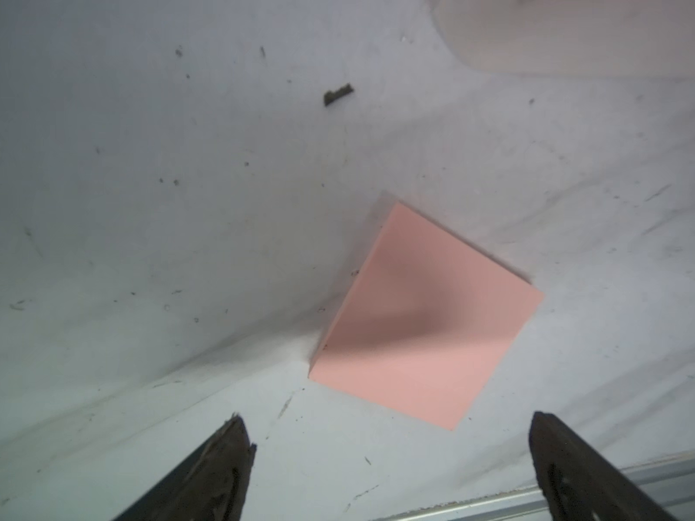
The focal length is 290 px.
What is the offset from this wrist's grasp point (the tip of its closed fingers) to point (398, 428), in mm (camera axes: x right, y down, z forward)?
(14, 28, 50)

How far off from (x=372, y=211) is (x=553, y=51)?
0.270 feet

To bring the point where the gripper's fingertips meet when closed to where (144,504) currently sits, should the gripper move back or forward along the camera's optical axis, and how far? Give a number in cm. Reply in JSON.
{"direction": "back", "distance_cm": 2.9}

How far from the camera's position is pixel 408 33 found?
0.092 meters

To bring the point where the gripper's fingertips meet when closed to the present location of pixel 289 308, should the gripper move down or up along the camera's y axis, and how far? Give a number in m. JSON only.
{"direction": "up", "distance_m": 0.032}

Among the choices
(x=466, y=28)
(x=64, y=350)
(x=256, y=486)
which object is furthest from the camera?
(x=256, y=486)

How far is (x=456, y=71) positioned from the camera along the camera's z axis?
9.6 cm

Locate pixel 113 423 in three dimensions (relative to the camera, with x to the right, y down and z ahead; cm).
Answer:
(-9.3, 6.2, 13.1)

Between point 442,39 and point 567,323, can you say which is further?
point 567,323

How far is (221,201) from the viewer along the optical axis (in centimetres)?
10.6

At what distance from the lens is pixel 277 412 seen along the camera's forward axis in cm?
13.7

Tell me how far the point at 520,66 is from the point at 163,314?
0.505 feet

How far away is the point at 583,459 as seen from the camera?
6.5 cm

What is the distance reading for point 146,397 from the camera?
129mm

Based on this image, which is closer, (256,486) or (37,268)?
(37,268)

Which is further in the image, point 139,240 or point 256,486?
point 256,486

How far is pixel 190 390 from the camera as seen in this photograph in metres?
0.130

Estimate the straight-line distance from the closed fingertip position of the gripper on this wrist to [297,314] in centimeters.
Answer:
5.2

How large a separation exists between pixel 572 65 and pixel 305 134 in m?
0.099

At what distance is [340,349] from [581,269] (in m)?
0.116

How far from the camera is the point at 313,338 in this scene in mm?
126

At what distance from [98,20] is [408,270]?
0.385 feet

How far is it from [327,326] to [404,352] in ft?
0.121

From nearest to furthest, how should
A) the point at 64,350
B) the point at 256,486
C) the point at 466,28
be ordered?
the point at 466,28
the point at 64,350
the point at 256,486

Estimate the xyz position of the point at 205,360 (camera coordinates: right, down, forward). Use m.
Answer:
(-0.056, 0.038, 0.126)

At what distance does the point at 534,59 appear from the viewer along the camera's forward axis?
0.095 metres

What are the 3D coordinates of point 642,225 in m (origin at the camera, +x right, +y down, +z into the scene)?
(0.136, -0.015, 0.118)
